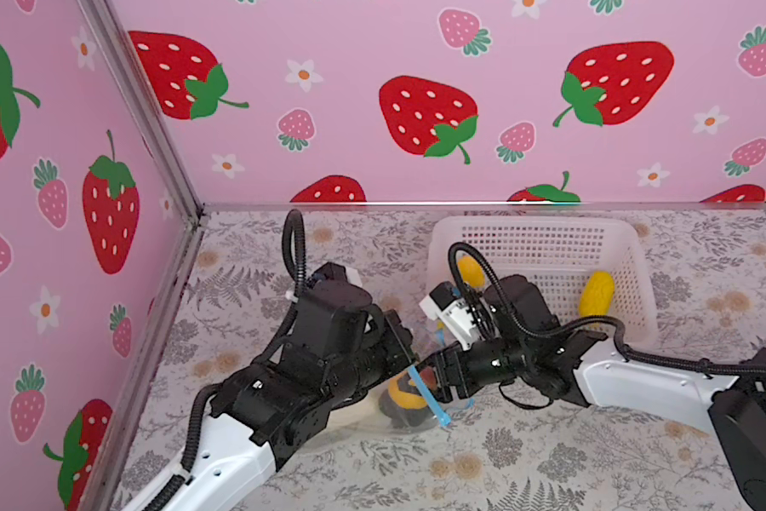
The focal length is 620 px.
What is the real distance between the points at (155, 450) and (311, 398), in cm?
51.6
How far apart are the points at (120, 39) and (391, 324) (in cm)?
68.7
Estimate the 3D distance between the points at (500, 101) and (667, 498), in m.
0.695
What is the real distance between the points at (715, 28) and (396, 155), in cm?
58.6
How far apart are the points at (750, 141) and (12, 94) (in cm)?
117.5
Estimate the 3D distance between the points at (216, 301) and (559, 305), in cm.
60.6
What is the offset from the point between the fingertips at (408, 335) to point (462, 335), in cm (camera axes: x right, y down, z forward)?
6.8, 0.2, 2.0
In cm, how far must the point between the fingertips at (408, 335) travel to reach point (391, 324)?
11.2
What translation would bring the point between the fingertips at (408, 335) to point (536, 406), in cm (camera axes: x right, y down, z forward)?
16.2, 9.2, 0.8
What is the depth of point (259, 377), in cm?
54.8
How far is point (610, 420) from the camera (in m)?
0.954
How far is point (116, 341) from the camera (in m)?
1.014
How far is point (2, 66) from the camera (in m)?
0.763
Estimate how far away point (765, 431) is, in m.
0.504
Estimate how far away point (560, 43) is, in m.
1.028
